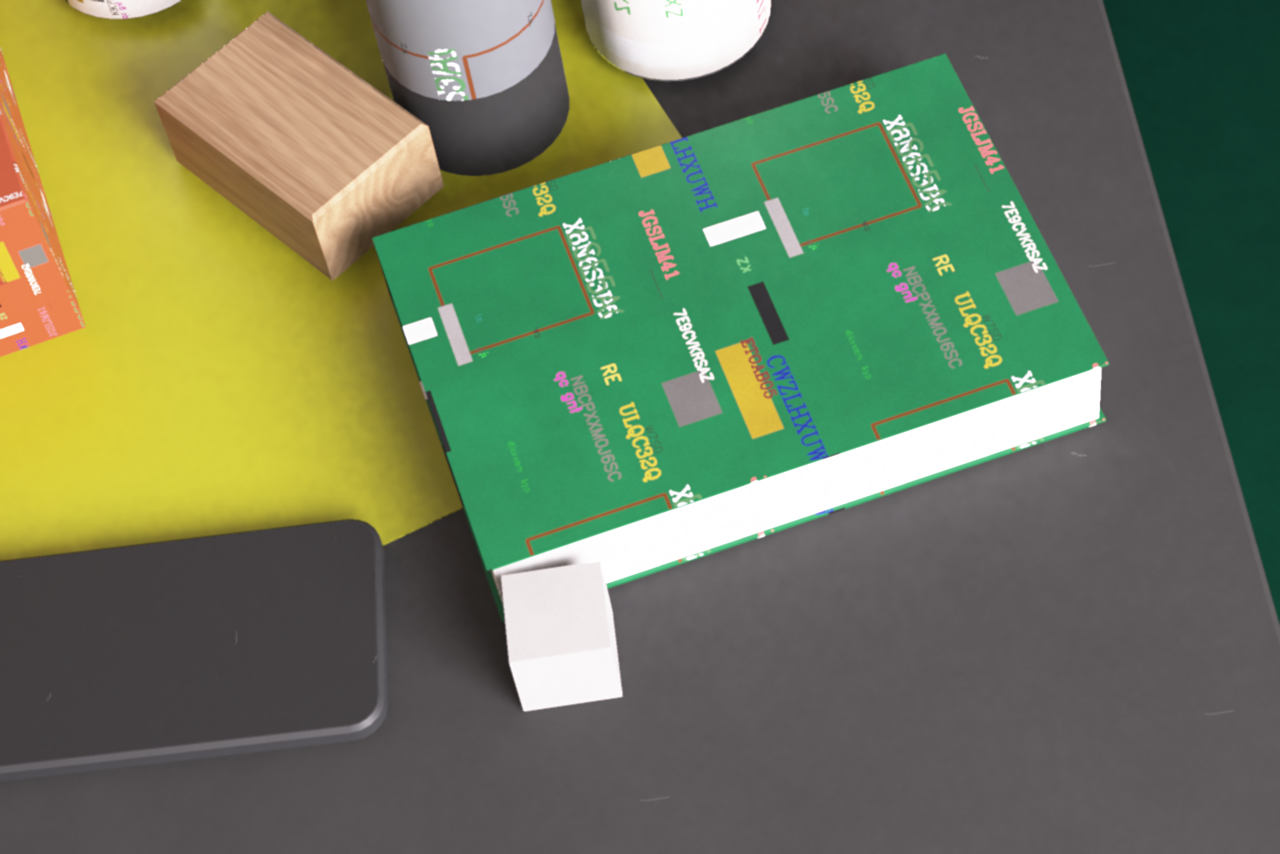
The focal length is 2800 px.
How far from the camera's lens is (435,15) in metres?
0.898

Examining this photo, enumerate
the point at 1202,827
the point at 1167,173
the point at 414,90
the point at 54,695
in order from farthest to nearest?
the point at 1167,173 → the point at 414,90 → the point at 54,695 → the point at 1202,827

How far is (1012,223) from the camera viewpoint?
0.889 m

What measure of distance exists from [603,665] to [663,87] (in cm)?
24.3

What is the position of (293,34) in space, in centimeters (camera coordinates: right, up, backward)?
(-11.9, 13.5, -96.4)

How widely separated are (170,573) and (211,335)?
9.8 centimetres

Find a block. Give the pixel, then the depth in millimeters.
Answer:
[300, 144], 936 millimeters

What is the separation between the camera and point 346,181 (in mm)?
925

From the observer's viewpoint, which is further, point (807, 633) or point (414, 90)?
point (414, 90)

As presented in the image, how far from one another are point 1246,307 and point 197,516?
1.034 metres

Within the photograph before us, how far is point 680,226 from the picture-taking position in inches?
35.55

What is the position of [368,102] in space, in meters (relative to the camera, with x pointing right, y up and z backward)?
(-0.091, 0.109, -0.943)

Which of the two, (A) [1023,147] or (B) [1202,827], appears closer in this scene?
(B) [1202,827]

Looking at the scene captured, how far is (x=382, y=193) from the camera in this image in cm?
93.8

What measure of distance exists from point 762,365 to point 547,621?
0.356ft

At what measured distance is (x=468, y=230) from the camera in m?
0.912

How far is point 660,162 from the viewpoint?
0.919 metres

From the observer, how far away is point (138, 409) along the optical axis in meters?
0.925
